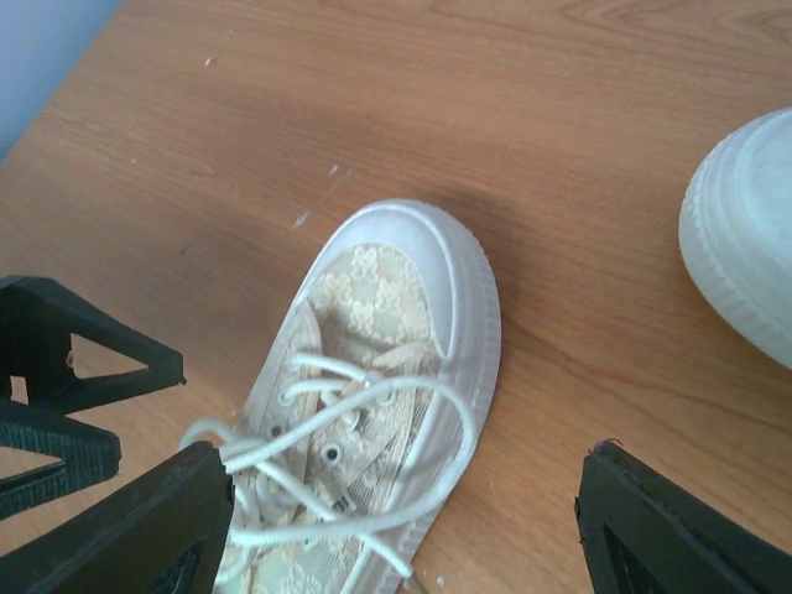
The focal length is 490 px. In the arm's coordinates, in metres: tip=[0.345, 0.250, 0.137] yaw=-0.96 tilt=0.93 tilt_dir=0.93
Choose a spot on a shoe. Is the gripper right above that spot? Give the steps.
Shoe: at (344, 457)
Where the gripper would land: (519, 492)
Gap right in the image ≈ -0.057 m
Gap up in the image ≈ 0.011 m
Image right, in the arm's axes = (cos(yaw), sin(yaw)) = (cos(-0.96), sin(-0.96)) = (0.574, -0.819)
Image up, in the arm's axes = (-sin(yaw), cos(yaw)) = (0.819, 0.574)
Move = gap right × image right + gap up × image up = -0.057 × (0.574, -0.819) + 0.011 × (0.819, 0.574) = (-0.024, 0.053) m
Target = tip + move = (0.345, 0.250) + (-0.024, 0.053) = (0.321, 0.303) m
Length of the move = √((-0.024)² + 0.053²) = 0.058 m
Lined up (within 0.02 m)? 0.058 ≥ 0.02, so no
